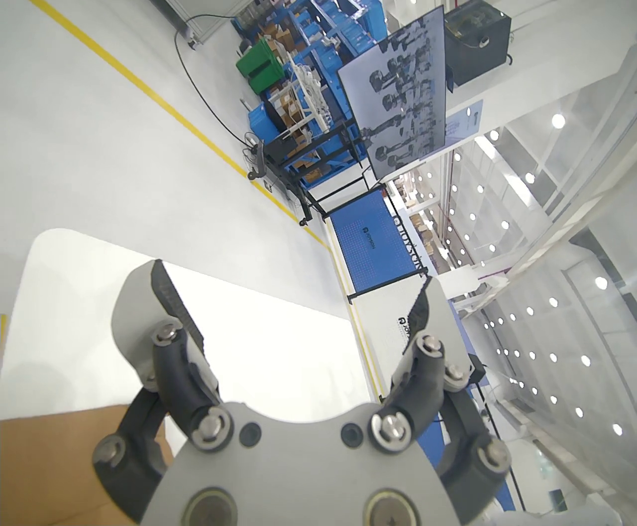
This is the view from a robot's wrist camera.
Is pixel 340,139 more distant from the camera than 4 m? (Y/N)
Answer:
N.
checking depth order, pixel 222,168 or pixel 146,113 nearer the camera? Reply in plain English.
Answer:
Pixel 146,113 is the nearer one.
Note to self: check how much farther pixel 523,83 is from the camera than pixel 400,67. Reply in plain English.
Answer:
Looks like 0.76 m.
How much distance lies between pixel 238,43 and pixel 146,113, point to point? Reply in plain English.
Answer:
Approximately 3.78 m.
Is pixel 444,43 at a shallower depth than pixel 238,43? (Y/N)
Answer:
Y.
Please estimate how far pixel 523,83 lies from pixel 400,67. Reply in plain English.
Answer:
About 2.05 m.
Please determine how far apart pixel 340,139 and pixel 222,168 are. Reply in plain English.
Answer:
I get 1.28 m.
